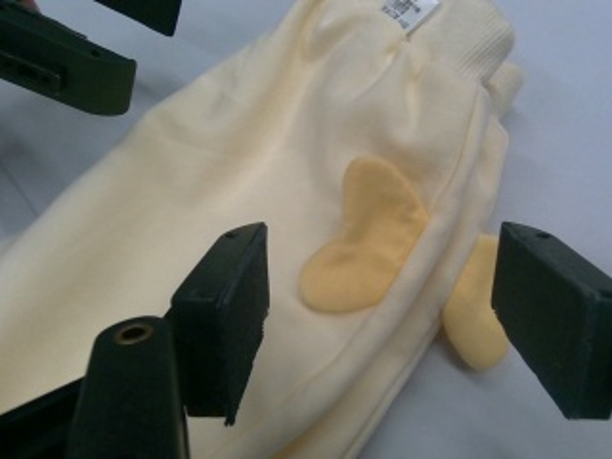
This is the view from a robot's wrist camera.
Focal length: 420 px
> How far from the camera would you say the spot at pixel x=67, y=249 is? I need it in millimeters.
roughly 144 mm
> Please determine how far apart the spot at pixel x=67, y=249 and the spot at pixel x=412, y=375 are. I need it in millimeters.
roughly 122 mm
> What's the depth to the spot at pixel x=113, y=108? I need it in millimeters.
roughly 185 mm
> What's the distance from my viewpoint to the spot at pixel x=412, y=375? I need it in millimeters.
roughly 139 mm
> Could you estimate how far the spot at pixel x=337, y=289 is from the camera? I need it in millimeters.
roughly 122 mm
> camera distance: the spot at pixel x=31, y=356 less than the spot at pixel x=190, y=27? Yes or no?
yes
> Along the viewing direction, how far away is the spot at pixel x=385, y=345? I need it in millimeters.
roughly 129 mm
